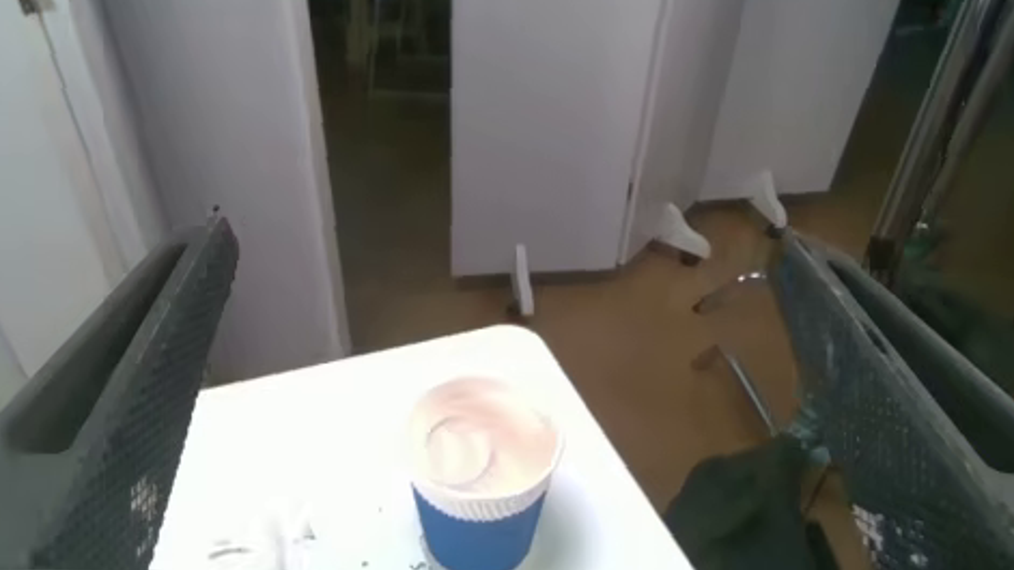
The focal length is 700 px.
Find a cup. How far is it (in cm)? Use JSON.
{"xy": [483, 437], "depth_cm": 32.8}
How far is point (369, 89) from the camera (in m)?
2.594
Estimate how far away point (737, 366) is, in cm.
133.3
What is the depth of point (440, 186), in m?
2.071
